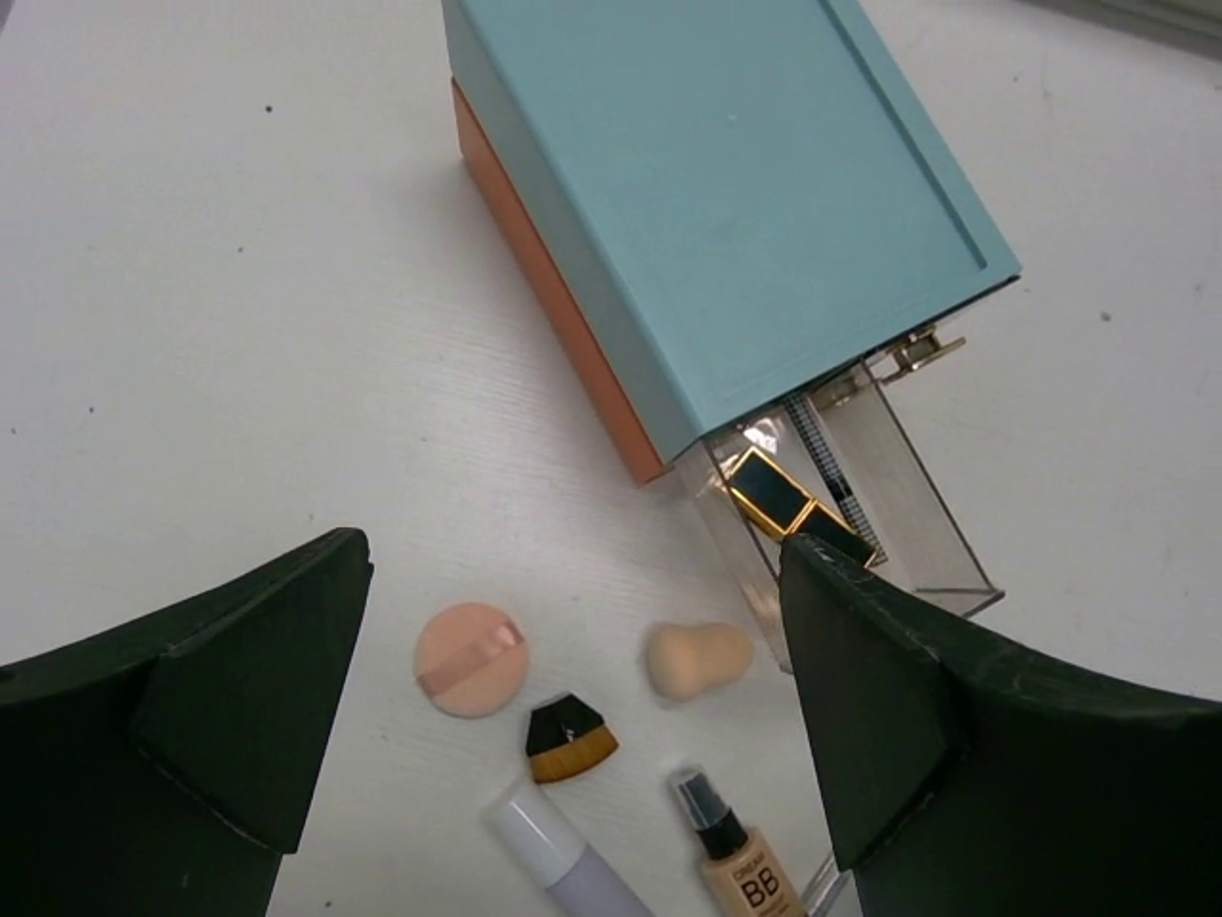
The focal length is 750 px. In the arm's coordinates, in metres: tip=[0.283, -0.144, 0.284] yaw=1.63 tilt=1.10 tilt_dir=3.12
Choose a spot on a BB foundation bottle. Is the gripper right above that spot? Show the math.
BB foundation bottle: at (749, 883)
Spot straight below the gripper: (514, 595)
Gap right in the picture ≈ 0.119 m
Gap up in the picture ≈ -0.142 m
Picture right, in the arm's axes = (cos(yaw), sin(yaw)) = (cos(1.63), sin(1.63)) = (-0.059, 0.998)
Picture up, in the arm's axes = (-sin(yaw), cos(yaw)) = (-0.998, -0.059)
Move = gap right · picture right + gap up · picture up = 0.119 · (-0.059, 0.998) + (-0.142) · (-0.998, -0.059) = (0.135, 0.127) m
Goal = tip + move = (0.283, -0.144) + (0.135, 0.127) = (0.418, -0.017) m
Distance to move = √(0.135² + 0.127²) = 0.185 m
Lined up (within 0.02 m)? 0.185 ≥ 0.02, so no
